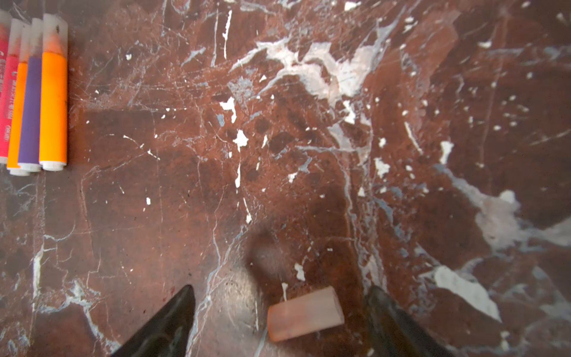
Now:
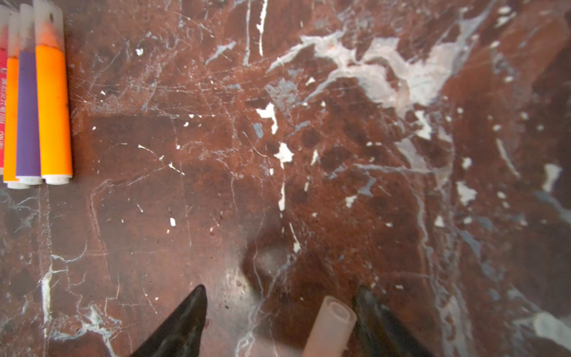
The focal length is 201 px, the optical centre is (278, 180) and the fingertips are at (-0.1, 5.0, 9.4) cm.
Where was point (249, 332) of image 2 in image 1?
[207, 296]
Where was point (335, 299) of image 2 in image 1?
[279, 262]
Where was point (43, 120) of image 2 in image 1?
[44, 115]
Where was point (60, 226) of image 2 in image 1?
[53, 209]
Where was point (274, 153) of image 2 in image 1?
[233, 138]
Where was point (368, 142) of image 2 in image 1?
[306, 127]
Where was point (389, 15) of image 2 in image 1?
[323, 24]
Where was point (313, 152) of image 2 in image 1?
[264, 137]
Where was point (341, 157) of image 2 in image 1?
[285, 140]
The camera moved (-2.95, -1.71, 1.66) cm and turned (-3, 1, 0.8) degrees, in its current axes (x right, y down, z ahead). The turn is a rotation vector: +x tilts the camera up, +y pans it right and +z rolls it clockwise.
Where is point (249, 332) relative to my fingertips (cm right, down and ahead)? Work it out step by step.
Match in image 1: (207, 296)
Lens distortion: small
Without the rotation = (207, 296) rotated by (3, -1, -0.8) degrees = (207, 284)
Parallax in y = 284 - 332 = -48 px
Pixels from centre = 284 - 180 = 104 px
Depth = (focal length × move down - pixels from centre × move ahead) / parallax = (201 × (-1.71) - 104 × 1.66) / (-48) = (-343.71 - 172.64) / (-48) = -516.35 / (-48) = 10.8 cm
Right of the camera ≈ -1.6 cm
Down from the camera ≈ 7.6 cm
Offset = (right, down, depth) - fingertips = (-1.6, 7.6, 10.8) - (-0.1, 5.0, 9.4) = (-1.5, 2.6, 1.4) cm
Would closing now pinch that exact spot? no
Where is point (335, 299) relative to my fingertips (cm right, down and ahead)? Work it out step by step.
Match in image 1: (279, 262)
Lens distortion: small
Without the rotation = (279, 262) rotated by (3, -1, -0.8) degrees = (277, 250)
Parallax in x = 277 - 335 = -58 px
Pixels from centre = 277 - 278 = -1 px
Depth = (focal length × move right - pixels from centre × move ahead) / parallax = (201 × (-2.95) - (-1) × 1.66) / (-58) = (-592.95 - (-1.66)) / (-58) = -591.29 / (-58) = 10.2 cm
Right of the camera ≈ 2.9 cm
Down from the camera ≈ 5.7 cm
Offset = (right, down, depth) - fingertips = (2.9, 5.7, 10.2) - (-0.1, 5.0, 9.4) = (3.0, 0.7, 0.8) cm
Would closing now pinch that exact spot? maybe
